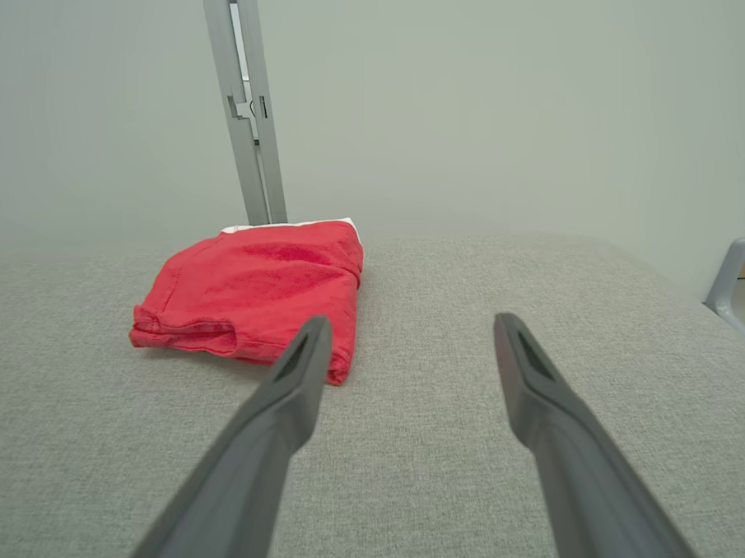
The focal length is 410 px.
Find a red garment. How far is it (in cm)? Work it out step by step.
Location: (263, 276)
Edges: (162, 269), (356, 306)
Span in the image = √((356 - 162)² + (306 - 269)²) = 197 px
Physical span ≈ 15.2 cm
Distance = focal length × physical span / span in the image = 410 × 15.2 / 197 = 31.6 cm
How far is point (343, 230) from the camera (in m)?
0.363
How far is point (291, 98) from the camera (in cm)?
68.3
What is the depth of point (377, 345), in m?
0.308
